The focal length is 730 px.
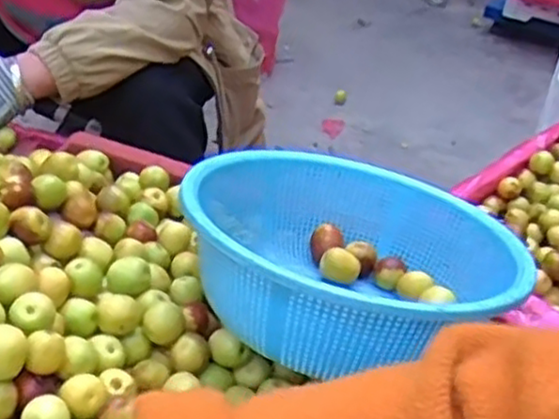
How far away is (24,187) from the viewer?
588 millimetres

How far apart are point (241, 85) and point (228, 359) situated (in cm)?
68.0

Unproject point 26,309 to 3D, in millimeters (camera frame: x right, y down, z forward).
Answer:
(-167, 66, 476)

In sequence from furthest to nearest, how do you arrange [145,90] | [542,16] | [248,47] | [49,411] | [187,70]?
[542,16] > [248,47] > [187,70] > [145,90] > [49,411]

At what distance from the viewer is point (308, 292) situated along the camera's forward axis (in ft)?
1.461

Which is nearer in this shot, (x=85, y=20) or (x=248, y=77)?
(x=85, y=20)

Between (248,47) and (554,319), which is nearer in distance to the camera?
(554,319)

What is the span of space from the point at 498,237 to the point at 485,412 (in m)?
0.341

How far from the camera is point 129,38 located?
87.3 cm

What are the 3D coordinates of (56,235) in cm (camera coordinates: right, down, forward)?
(-17.6, 2.0, 57.0)

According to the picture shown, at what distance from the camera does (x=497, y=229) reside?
615mm

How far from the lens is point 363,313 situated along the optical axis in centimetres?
44.6

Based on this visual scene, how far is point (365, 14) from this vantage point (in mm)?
2695

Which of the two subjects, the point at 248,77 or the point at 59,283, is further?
the point at 248,77

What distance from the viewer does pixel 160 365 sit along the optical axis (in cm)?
53.4

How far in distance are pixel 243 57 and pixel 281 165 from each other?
1.805 feet

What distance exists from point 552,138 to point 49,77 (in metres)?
0.704

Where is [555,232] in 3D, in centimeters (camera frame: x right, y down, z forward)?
(33.9, 2.8, 89.8)

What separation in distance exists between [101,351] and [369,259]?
260 millimetres

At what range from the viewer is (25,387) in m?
0.464

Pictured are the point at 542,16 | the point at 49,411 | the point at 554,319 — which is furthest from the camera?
the point at 542,16

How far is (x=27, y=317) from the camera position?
47.5cm

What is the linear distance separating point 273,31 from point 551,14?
1.062m
